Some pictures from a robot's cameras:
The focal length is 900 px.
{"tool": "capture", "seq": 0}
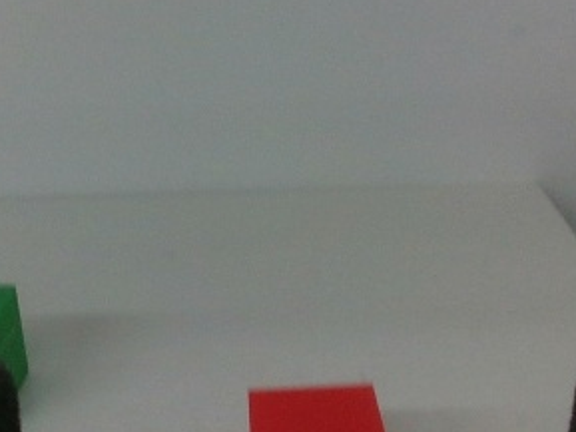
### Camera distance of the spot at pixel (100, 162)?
Roughly 63.8 centimetres

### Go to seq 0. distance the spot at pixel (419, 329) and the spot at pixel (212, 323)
Roughly 11.2 centimetres

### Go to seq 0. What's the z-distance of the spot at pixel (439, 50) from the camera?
Roughly 61.8 centimetres

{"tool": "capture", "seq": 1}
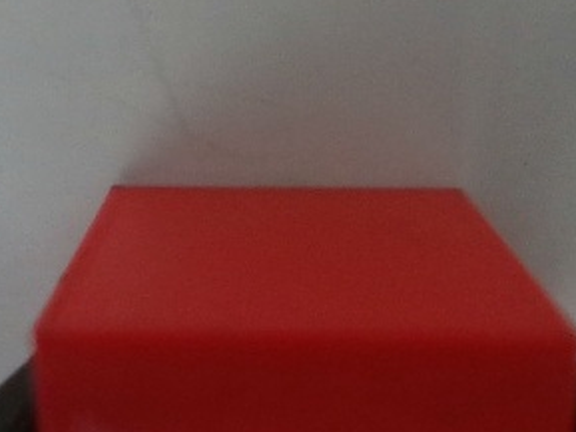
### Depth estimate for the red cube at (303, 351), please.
Roughly 8.7 centimetres

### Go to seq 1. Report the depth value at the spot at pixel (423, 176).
Roughly 13.1 centimetres

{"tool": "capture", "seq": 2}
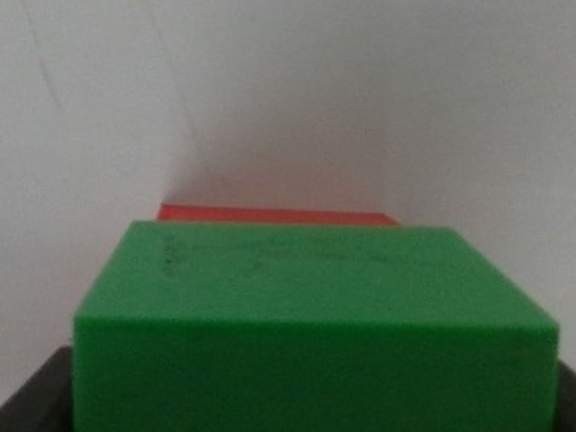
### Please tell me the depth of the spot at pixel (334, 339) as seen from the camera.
Roughly 9.7 centimetres

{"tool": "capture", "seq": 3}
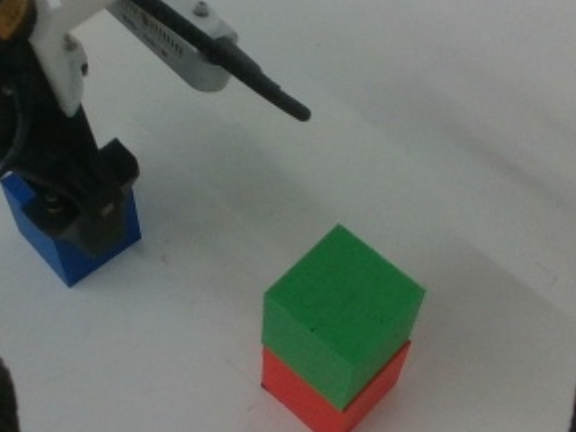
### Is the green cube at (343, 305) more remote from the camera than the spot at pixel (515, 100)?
No

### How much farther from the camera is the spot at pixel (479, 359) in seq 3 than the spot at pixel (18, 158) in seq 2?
30.0 centimetres

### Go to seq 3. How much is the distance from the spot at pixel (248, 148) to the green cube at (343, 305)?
Roughly 19.3 centimetres

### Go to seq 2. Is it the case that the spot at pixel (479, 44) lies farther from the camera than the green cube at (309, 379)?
Yes

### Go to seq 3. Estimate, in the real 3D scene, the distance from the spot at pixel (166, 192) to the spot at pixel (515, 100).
Roughly 23.2 centimetres

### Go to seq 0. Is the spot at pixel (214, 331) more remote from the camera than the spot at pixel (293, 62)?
No

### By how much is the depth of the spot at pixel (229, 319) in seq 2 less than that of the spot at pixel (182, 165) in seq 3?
44.5 centimetres

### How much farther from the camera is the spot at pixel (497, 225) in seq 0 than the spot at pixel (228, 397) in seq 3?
14.0 centimetres

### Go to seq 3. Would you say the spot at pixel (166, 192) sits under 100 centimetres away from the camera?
Yes

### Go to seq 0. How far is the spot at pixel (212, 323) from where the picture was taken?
Roughly 49.1 centimetres

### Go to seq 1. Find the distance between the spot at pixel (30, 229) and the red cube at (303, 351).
Roughly 5.8 centimetres

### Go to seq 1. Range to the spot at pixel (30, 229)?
Roughly 12.9 centimetres

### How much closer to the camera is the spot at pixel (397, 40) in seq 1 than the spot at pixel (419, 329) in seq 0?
36.9 centimetres

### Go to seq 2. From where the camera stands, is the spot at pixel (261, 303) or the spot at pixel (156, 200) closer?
The spot at pixel (261, 303)

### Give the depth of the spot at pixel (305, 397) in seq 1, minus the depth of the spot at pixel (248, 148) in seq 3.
-46.2 centimetres

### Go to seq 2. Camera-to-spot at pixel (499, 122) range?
Roughly 19.9 centimetres

